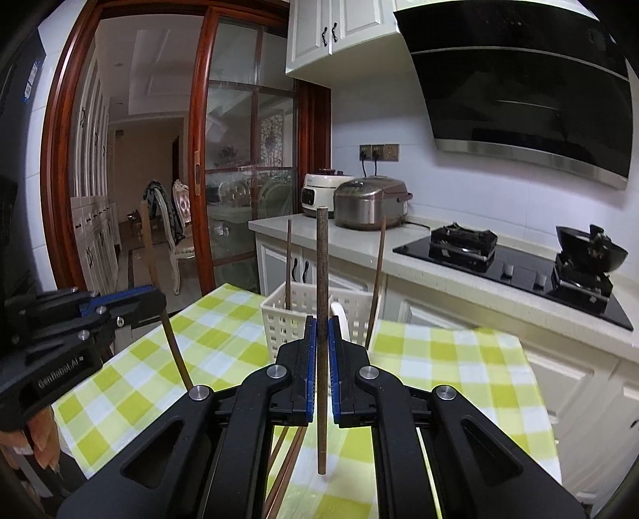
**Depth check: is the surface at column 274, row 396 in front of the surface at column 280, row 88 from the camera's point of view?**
yes

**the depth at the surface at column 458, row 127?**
Looks like 76.0 centimeters.

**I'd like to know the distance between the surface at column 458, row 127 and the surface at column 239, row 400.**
107.3 centimeters or so.

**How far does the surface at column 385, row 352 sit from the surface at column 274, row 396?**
Close to 41.1 centimeters.

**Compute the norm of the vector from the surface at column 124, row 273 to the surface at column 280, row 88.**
~308.5 centimeters

